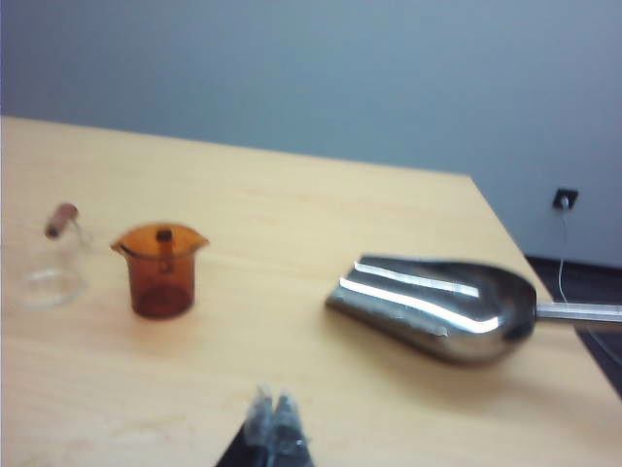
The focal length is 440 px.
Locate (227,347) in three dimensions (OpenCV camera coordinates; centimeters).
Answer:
(-6.7, 8.8, 33.6)

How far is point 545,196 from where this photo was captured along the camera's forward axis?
194.2cm

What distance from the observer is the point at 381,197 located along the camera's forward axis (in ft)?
2.113

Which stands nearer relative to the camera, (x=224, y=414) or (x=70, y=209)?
(x=224, y=414)

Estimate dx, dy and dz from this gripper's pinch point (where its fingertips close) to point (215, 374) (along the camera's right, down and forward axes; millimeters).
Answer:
(-62, 63, 216)

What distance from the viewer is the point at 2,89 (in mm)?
1528

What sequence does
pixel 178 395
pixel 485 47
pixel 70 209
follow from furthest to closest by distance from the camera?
pixel 485 47
pixel 70 209
pixel 178 395

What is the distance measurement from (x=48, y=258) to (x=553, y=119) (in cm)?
188.7

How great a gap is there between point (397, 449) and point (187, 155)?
57.4 centimetres

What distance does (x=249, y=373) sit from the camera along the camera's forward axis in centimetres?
31.6

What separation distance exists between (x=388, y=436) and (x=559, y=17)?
1812 mm

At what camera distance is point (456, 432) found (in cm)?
28.9

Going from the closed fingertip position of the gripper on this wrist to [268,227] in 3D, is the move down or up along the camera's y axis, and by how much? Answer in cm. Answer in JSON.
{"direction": "up", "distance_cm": 4.3}

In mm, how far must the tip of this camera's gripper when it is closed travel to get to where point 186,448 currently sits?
197

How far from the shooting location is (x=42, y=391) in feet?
0.926

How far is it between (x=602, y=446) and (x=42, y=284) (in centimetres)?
44.3

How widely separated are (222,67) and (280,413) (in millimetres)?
1512

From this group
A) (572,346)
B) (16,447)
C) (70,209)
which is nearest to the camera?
(16,447)

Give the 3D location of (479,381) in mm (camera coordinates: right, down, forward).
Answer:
(122, 112, 333)

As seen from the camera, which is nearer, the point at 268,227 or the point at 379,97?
the point at 268,227

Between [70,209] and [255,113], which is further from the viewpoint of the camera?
[255,113]

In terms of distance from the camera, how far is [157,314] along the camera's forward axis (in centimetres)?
35.3

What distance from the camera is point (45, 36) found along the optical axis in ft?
4.739

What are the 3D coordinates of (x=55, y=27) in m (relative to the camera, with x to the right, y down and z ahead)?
(-0.844, -0.661, 1.432)

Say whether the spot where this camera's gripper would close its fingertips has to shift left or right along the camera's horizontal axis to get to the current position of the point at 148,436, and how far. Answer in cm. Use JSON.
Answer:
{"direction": "left", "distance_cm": 9.0}

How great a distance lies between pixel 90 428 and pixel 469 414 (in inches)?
9.52

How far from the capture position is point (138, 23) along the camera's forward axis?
1458mm
